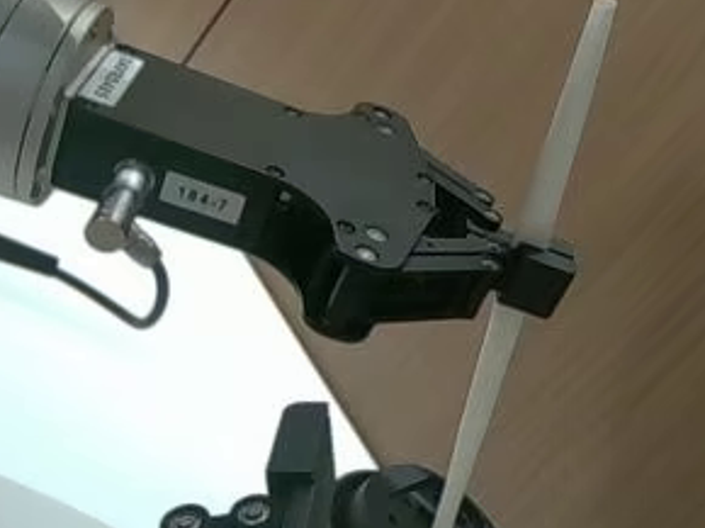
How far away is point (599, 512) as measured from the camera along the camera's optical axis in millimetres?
502

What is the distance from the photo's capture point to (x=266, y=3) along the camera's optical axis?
728mm

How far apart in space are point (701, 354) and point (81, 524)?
303 millimetres

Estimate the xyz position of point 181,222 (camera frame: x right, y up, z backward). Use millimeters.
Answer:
(-44, 11, -256)

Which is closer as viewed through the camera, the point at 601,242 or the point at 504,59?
the point at 601,242

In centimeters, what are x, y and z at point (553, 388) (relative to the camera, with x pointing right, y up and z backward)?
(11.2, -6.9, -52.8)

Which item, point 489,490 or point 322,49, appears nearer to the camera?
point 489,490

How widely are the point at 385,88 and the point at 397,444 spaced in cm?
23.2

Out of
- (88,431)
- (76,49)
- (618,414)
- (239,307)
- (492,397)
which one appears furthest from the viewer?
(239,307)

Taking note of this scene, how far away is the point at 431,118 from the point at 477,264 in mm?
363

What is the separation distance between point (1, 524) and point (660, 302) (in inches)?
12.77

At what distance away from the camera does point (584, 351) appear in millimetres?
518

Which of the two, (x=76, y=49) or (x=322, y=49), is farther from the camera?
(x=322, y=49)

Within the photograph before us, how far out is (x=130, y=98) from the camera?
252 millimetres

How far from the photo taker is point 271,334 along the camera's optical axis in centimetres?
64.0

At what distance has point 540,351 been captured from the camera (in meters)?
0.536

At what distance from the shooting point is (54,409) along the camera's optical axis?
0.467 meters

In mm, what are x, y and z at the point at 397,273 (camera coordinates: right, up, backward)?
(12, -2, -241)

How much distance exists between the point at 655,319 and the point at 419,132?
0.667 ft

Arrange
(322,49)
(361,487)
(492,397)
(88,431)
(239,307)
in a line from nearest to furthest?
(492,397) < (361,487) < (88,431) < (239,307) < (322,49)

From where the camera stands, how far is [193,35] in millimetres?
778

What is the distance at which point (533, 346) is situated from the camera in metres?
0.539

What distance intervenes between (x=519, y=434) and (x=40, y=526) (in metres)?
0.255
